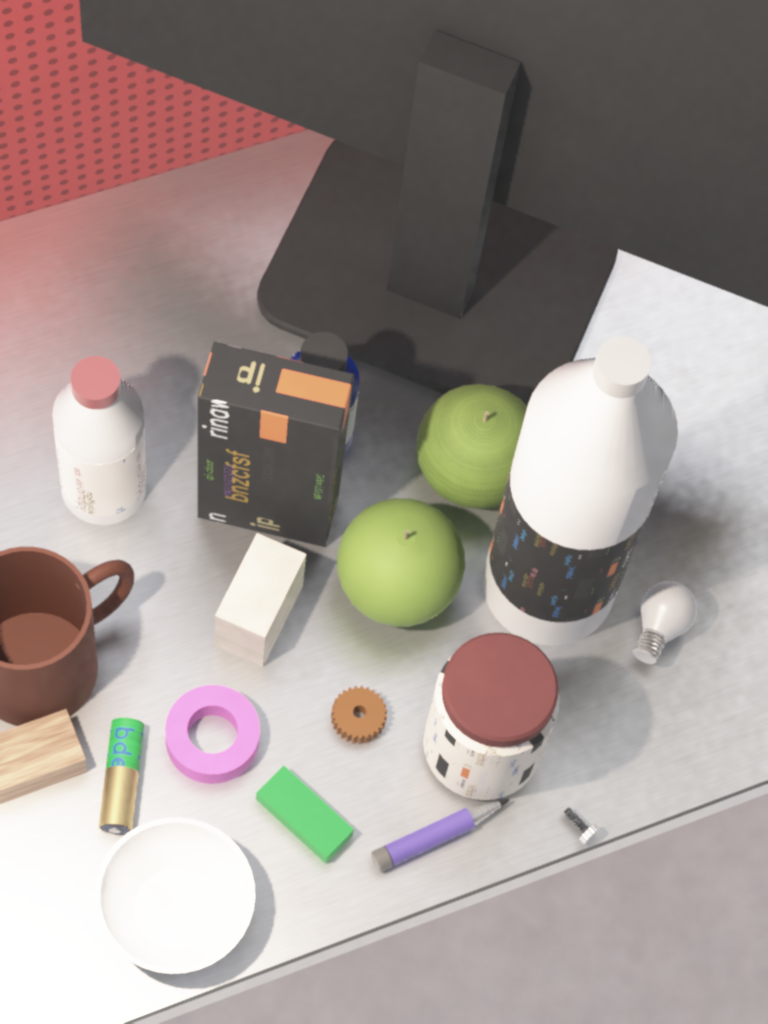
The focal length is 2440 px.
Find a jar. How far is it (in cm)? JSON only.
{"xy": [491, 716], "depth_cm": 144.9}
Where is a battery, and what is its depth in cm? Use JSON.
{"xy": [121, 776], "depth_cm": 151.2}
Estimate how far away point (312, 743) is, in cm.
155.2
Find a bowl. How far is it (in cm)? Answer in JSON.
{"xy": [174, 895], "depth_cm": 150.0}
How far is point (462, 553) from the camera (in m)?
1.56
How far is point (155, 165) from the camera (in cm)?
190.6
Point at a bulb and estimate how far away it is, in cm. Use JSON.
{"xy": [664, 618], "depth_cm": 157.1}
